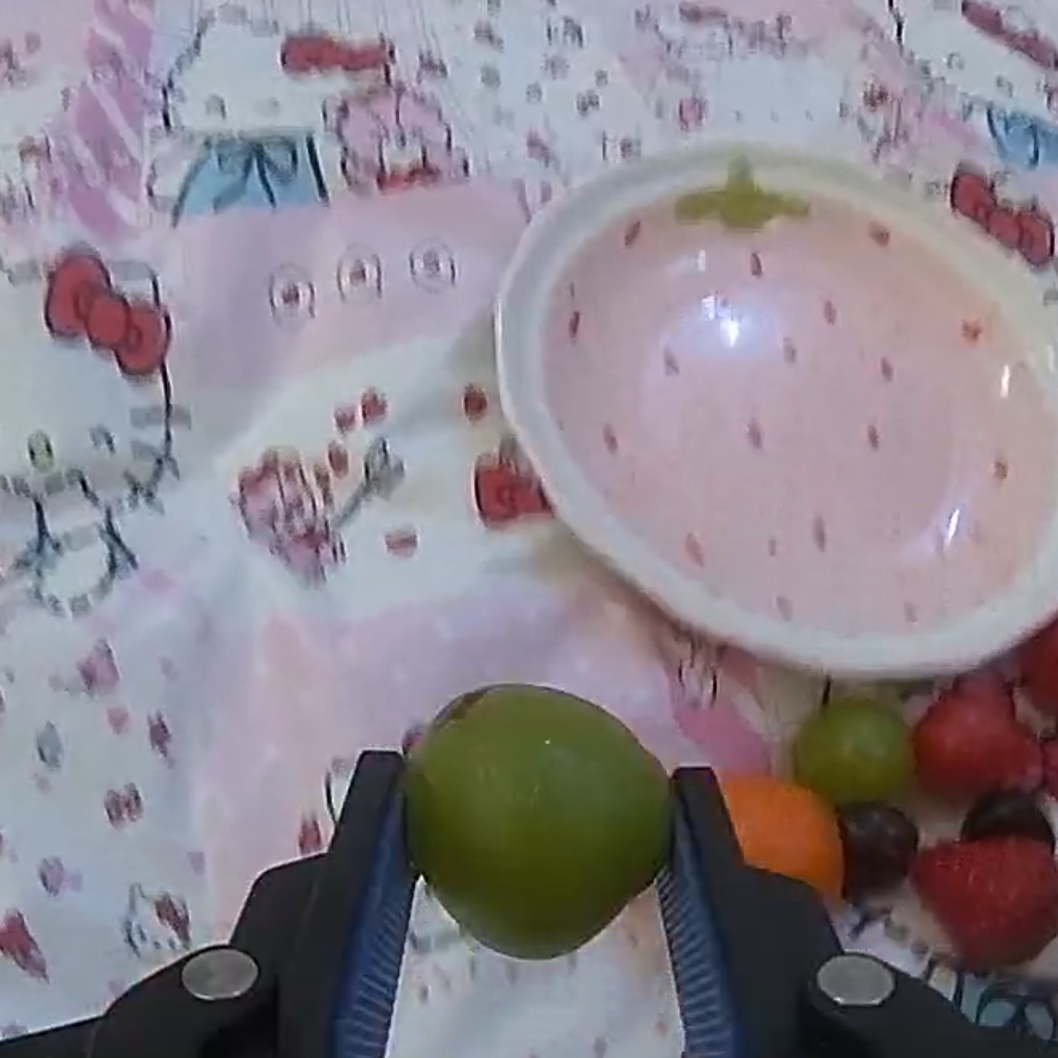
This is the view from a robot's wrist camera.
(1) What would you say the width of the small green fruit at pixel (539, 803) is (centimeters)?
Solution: 2.9 cm
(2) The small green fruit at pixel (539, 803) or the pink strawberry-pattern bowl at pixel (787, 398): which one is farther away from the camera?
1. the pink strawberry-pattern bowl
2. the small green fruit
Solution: 1.
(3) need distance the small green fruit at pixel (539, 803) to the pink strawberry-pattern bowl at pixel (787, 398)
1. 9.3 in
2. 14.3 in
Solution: 1.
